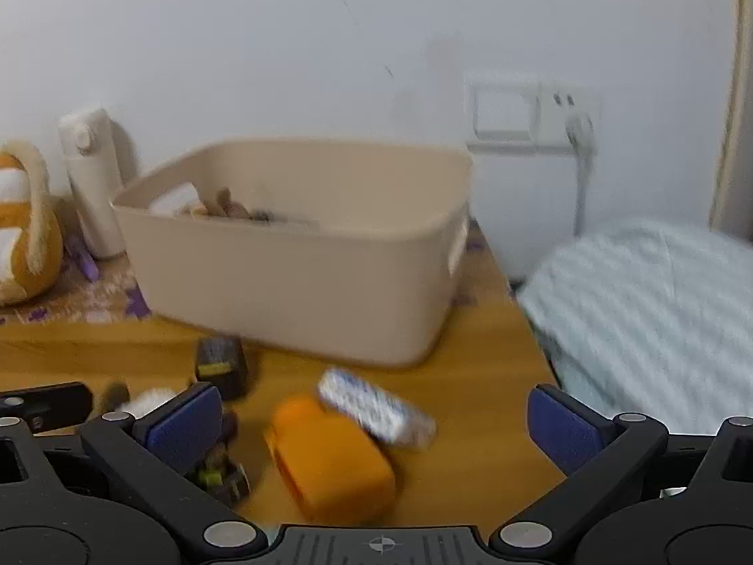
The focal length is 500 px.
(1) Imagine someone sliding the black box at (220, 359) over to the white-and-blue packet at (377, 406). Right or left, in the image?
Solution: right
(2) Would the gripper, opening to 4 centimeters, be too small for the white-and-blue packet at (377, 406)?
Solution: No
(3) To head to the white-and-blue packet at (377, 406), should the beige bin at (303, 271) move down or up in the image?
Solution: down
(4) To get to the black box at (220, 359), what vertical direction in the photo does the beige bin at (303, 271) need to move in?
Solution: down
